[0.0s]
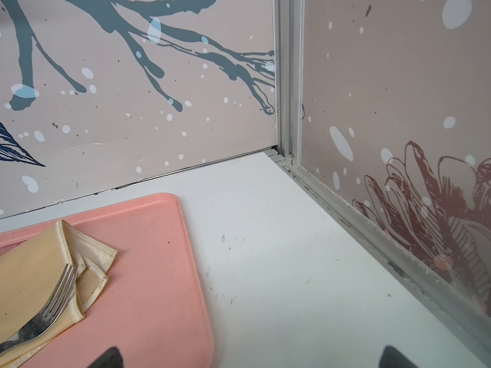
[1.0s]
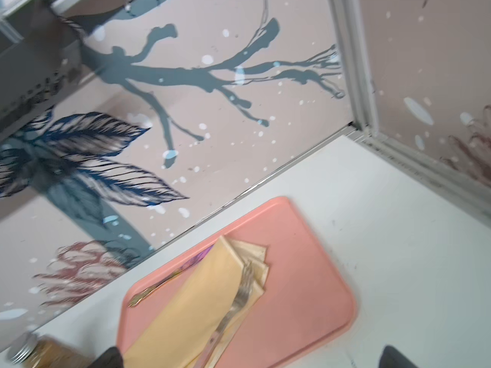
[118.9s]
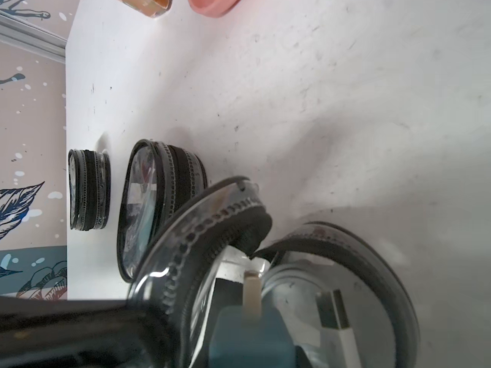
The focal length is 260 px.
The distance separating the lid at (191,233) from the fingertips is 0.06 m.
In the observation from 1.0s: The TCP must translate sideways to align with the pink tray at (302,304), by 0.07 m to the right.
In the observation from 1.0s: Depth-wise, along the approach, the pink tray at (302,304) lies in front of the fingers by 0.20 m.
